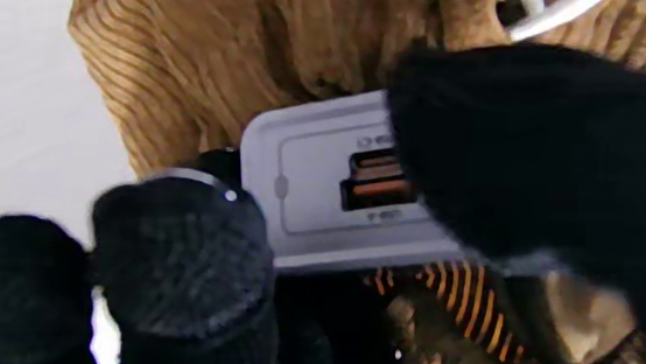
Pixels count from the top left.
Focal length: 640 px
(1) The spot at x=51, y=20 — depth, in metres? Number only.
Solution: 0.277
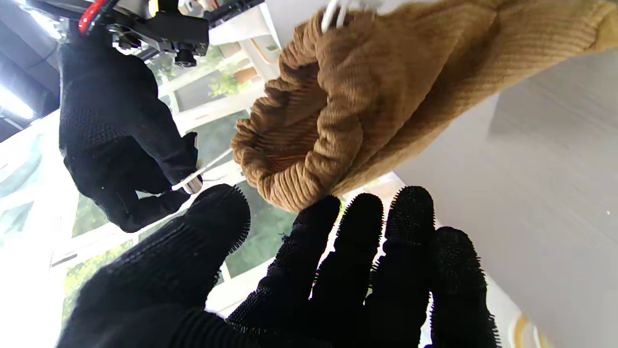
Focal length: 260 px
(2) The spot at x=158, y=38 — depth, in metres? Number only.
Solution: 0.197
